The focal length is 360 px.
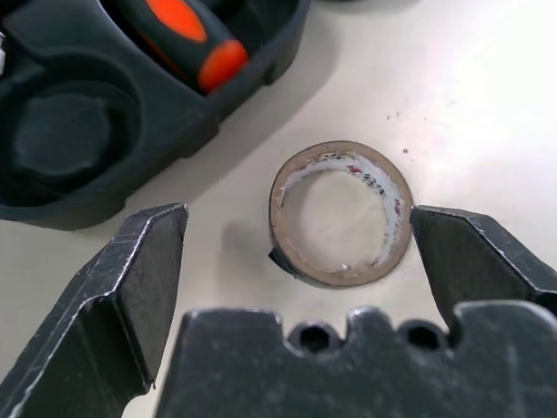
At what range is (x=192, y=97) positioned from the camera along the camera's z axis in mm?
122

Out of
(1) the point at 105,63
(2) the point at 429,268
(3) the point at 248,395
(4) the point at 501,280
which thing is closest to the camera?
(3) the point at 248,395

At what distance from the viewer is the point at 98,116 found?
12.3 cm

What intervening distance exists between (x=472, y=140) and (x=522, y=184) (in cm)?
2.4

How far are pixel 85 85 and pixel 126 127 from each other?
0.02 m

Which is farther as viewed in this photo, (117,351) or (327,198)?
(327,198)

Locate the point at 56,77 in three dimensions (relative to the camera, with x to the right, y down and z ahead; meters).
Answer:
(-0.081, -0.048, 0.127)

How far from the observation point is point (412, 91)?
14.0cm

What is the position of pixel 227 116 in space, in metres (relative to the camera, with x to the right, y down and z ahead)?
(-0.019, -0.035, 0.135)

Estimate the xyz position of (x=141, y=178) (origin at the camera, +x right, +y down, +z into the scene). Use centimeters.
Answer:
(-4.7, -1.0, 12.0)

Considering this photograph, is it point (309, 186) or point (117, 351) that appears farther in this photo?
point (309, 186)

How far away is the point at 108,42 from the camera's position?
0.12 meters

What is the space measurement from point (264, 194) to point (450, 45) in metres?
0.10

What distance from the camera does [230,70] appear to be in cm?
12.8

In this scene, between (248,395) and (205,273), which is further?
(205,273)

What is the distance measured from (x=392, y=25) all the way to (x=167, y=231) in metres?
0.13

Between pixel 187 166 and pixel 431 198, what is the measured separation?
9.0cm

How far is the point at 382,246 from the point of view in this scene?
0.13 metres

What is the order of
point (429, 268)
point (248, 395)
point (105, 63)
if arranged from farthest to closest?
point (105, 63), point (429, 268), point (248, 395)

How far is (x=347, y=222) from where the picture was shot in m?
0.13

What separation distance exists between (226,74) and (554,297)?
4.51 inches

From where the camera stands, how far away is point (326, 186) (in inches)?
5.20

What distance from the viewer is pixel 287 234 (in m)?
0.12
